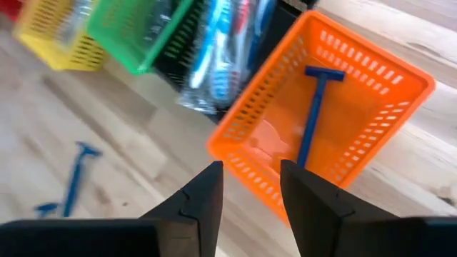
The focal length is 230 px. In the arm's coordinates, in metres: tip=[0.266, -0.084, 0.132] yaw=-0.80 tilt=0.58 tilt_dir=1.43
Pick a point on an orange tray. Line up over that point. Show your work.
Orange tray: pixel (370, 103)
Going straight down, the gripper lands at: (295, 157)
Gap right in the picture ≈ 0.072 m
Gap up in the picture ≈ 0.053 m
Picture right, in the arm's axes = (cos(yaw), sin(yaw)) = (cos(-0.80), sin(-0.80)) = (0.697, -0.717)
Picture up, in the arm's axes = (-sin(yaw), cos(yaw)) = (0.717, 0.697)
Move = gap right × picture right + gap up × picture up = 0.072 × (0.697, -0.717) + 0.053 × (0.717, 0.697) = (0.088, -0.015) m
New position = tip + move = (0.266, -0.084) + (0.088, -0.015) = (0.354, -0.099) m
Length of the move = √(0.088² + (-0.015)²) = 0.089 m
Lined up already (within 0.02 m)? 0.089 ≥ 0.02, so no
